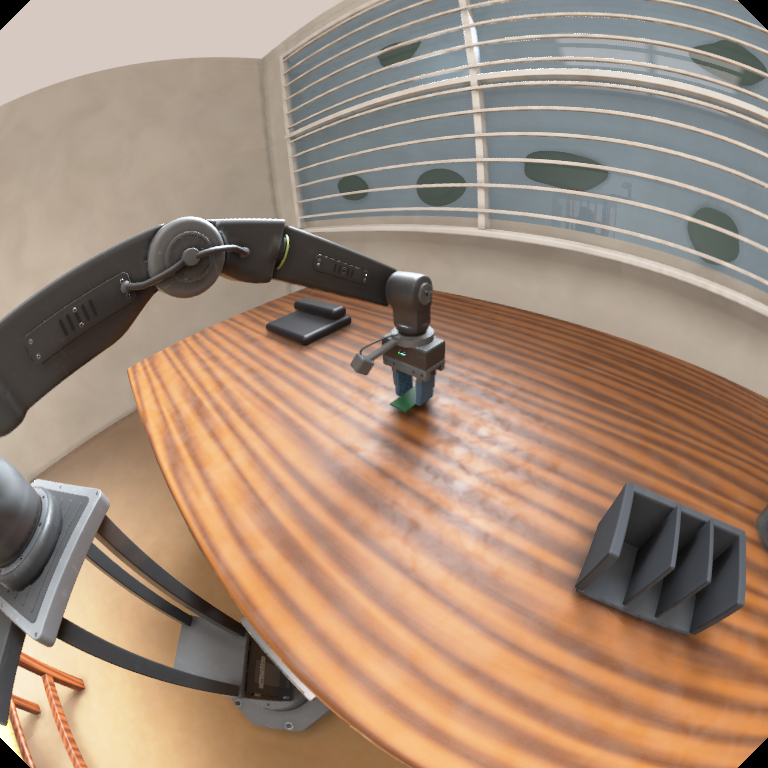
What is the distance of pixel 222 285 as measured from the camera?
227.1 centimetres

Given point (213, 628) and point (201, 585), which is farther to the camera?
point (201, 585)

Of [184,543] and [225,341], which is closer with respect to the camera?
[225,341]

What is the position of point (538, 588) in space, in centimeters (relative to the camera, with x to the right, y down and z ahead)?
(17.0, 22.5, 26.6)

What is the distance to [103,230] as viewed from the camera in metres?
1.363

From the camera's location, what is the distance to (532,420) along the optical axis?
1.636 ft

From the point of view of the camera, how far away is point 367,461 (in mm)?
458

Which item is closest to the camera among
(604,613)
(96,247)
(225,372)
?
(604,613)

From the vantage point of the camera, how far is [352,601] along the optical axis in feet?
0.922

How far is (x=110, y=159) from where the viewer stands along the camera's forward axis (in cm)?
116.4

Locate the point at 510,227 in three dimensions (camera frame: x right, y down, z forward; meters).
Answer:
(0.600, -0.743, 1.284)

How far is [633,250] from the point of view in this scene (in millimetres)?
939

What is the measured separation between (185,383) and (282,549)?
0.571 meters

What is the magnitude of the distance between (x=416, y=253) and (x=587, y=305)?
99.1 centimetres

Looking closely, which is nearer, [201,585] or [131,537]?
[201,585]

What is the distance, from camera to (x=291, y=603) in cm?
27.8

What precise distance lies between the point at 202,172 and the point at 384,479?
2603 mm

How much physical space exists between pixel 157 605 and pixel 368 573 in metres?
0.459

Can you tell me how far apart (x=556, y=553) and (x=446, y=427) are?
0.267 m

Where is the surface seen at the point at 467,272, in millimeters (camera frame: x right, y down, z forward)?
(445, -595, 1567)

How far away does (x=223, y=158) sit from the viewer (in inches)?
71.45

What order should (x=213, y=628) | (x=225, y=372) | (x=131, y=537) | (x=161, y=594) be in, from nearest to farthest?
1. (x=213, y=628)
2. (x=225, y=372)
3. (x=161, y=594)
4. (x=131, y=537)

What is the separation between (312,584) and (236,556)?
10.9 centimetres
